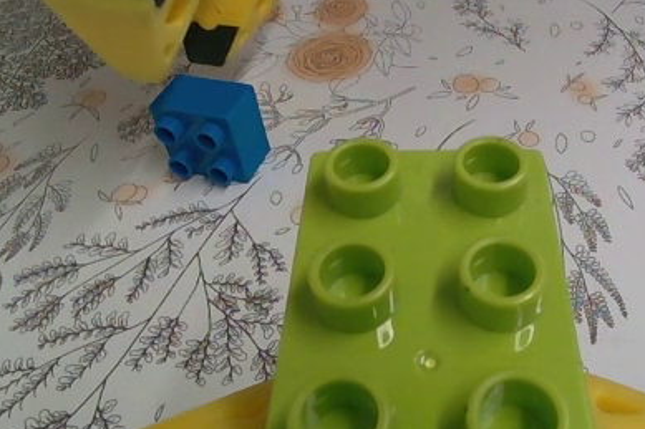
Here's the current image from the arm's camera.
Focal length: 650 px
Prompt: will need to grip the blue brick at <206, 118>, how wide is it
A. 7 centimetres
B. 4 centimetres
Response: B

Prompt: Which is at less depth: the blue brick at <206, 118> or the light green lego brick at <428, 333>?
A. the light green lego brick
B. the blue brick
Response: A

